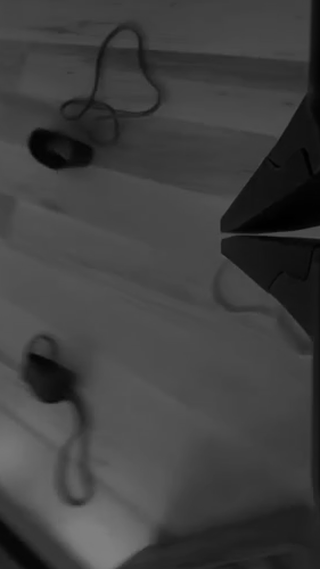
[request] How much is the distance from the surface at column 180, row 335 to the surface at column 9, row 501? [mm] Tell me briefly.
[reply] Roughly 233 mm.
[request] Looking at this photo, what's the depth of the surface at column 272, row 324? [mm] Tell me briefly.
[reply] It's 216 mm away.
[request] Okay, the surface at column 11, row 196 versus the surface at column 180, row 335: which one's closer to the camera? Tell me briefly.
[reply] The surface at column 180, row 335 is nearer the lens.
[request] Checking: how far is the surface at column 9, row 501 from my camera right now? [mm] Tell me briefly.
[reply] It's about 338 mm away.
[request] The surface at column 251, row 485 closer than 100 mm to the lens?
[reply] No.
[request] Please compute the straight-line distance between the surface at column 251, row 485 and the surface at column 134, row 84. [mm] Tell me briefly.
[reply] My estimate is 277 mm.
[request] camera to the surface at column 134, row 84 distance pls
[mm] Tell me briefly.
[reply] Approximately 258 mm.
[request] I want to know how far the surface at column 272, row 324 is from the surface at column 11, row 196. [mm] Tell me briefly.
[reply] Roughly 247 mm in a straight line.
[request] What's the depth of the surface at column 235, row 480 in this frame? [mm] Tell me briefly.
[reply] 232 mm, roughly.
